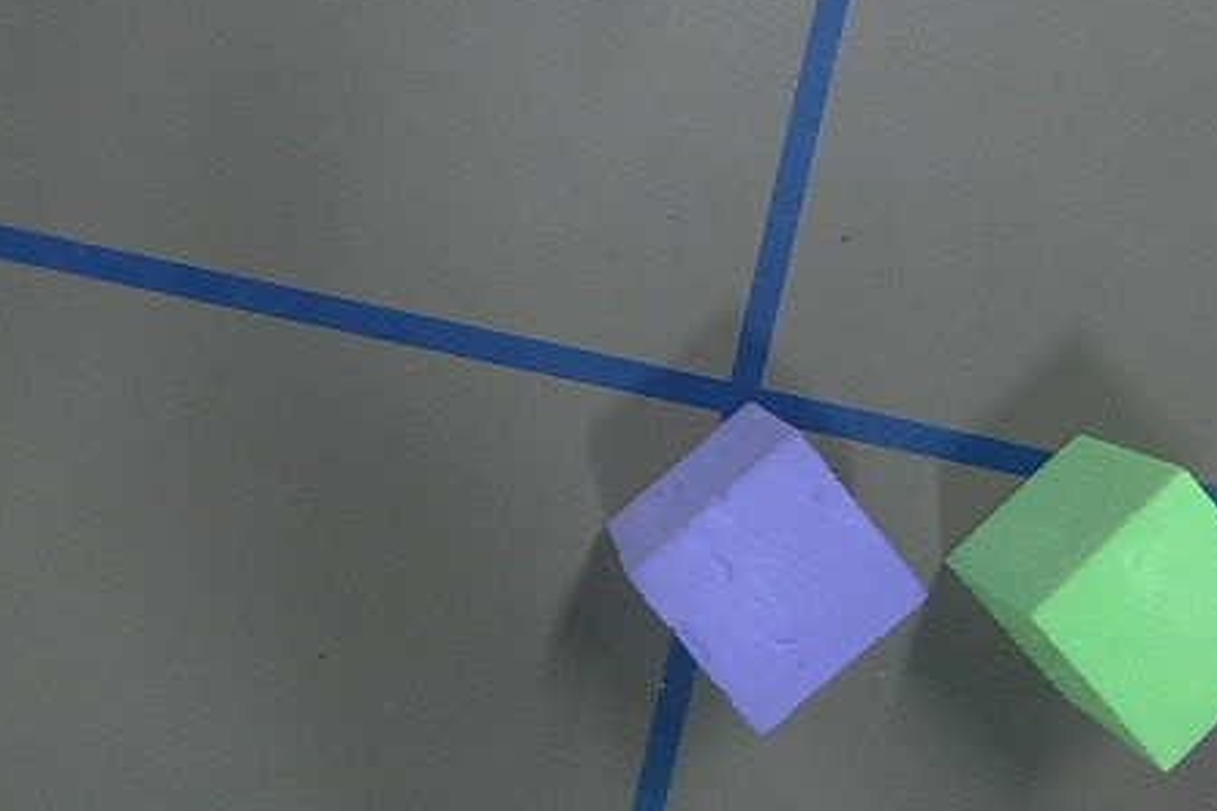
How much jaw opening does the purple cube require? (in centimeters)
7.4
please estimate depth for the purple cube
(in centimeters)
33.6
